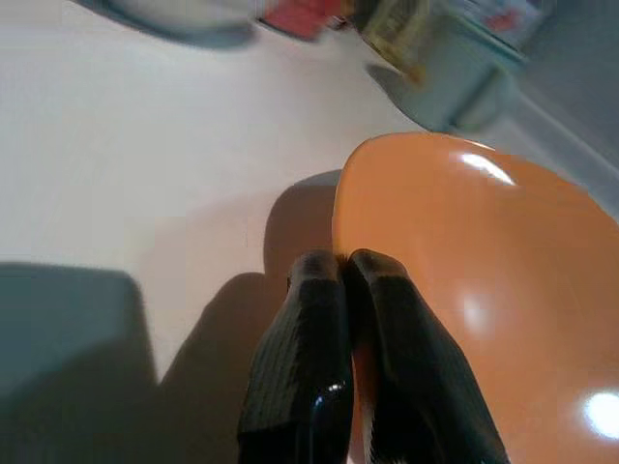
What distance is the spot at (399, 279) from the camera at in mm? Around 78 mm.
is the spot at (98, 359) further away than 200 mm from cam No.
Seen from the camera, which is farther off, the spot at (275, 29) or the spot at (416, 32)? It's the spot at (416, 32).
Distance from camera to the spot at (562, 106): does it exceed 700 mm? No.
What's the distance to the spot at (451, 368) from the camera position in mm? 62 mm from the camera.
how about the spot at (603, 143), is it farther than 900 mm from the camera No.
I want to know how far the spot at (603, 143) is from the spot at (451, 368). Answer in mm. About 498 mm, straight-line.
